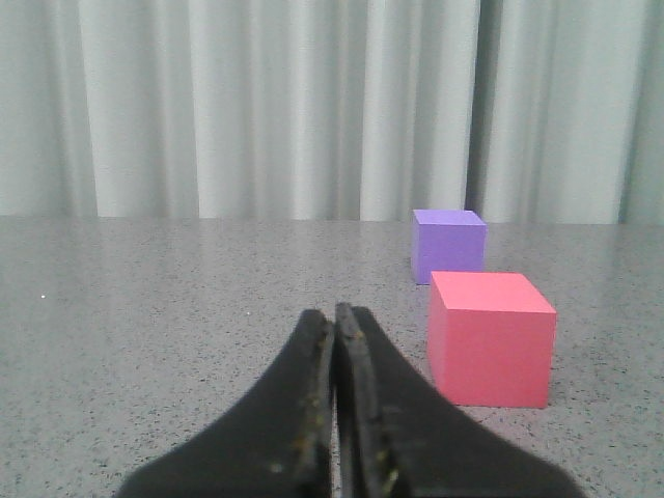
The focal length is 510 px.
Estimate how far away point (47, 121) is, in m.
0.71
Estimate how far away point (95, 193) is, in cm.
71.2
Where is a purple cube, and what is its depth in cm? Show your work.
Position in the image: (448, 238)
Opposite edges: (412, 246), (483, 246)
Size in the image = 483 - 412 = 71 px
Physical size ~ 6.5 cm
Depth = focal length * physical size / size in the image = 510 * 6.5 / 71 = 46.7 cm
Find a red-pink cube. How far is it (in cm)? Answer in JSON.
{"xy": [492, 322], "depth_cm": 27.9}
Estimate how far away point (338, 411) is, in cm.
11.0
